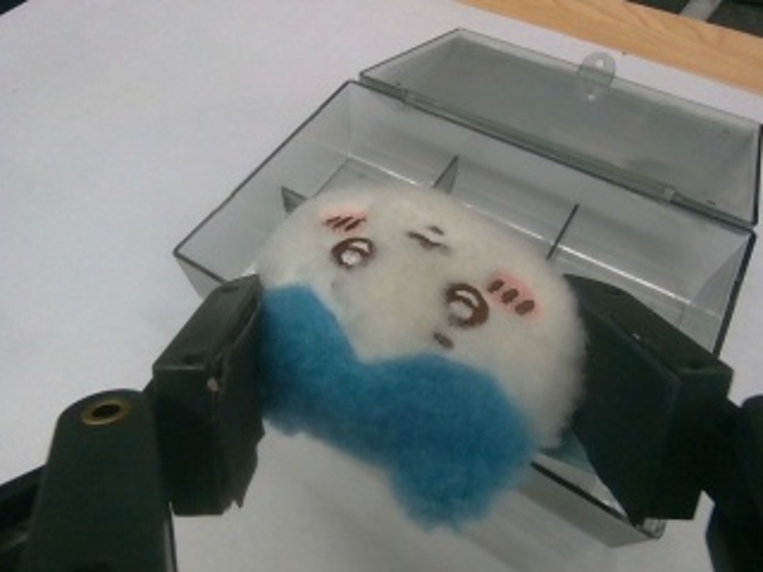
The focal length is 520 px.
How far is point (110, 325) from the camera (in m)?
0.233
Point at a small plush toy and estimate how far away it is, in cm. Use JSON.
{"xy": [423, 342], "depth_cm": 6.7}
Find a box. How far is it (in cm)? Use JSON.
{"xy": [609, 168], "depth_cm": 21.2}
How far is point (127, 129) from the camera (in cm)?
30.7
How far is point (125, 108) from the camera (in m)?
0.318
